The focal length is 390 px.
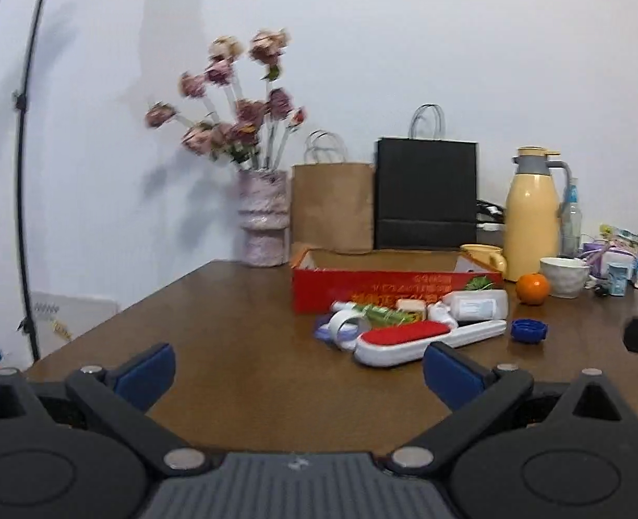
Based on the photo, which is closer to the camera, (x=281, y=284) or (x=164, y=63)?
(x=281, y=284)

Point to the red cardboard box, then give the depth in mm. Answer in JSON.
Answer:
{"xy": [386, 291], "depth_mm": 580}

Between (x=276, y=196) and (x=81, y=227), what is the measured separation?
0.691 meters

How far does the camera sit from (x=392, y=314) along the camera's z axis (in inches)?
19.85

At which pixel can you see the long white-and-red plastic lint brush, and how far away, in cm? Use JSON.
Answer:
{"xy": [404, 334], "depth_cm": 42.8}

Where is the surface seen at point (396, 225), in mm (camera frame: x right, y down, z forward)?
(188, -82, 930)

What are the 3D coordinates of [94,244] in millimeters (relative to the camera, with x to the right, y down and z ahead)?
(-718, -46, 1104)

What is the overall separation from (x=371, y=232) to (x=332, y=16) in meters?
0.628

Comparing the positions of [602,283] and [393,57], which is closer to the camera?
[602,283]

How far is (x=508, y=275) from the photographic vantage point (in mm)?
840

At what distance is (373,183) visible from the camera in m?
0.967

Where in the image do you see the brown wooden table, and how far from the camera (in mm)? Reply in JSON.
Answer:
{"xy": [219, 335], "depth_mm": 496}

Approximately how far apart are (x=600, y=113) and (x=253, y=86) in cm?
108.8

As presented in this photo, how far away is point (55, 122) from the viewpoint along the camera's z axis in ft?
3.434

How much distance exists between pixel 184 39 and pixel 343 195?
679 millimetres

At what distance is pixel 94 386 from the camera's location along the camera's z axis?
0.265 feet

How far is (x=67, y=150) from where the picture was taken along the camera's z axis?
3.479 ft

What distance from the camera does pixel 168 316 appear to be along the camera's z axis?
55.9cm

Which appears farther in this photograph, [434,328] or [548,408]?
[434,328]

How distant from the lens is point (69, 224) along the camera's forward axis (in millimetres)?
1100
